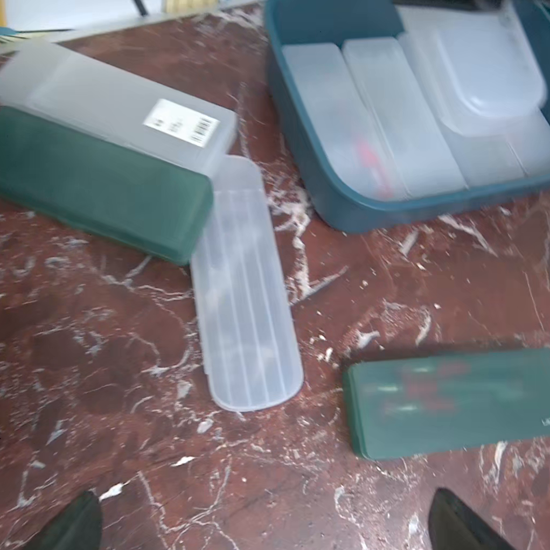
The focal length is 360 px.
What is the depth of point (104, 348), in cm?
28.8
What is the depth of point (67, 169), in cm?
29.6
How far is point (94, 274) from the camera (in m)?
0.306
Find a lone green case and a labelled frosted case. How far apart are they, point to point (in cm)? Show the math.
Lone green case: at (457, 403), depth ≈ 30.1 cm
Labelled frosted case: at (111, 101), depth ≈ 32.6 cm
Offset across the image ≈ 38.8 cm
Depth offset = 32.6 - 30.1 = 2.5 cm
Straight-line distance = √(offset across the image² + depth offset²) = √(38.8² + 2.5²) = 38.9 cm
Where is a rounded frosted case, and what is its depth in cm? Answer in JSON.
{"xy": [244, 290], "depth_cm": 31.4}
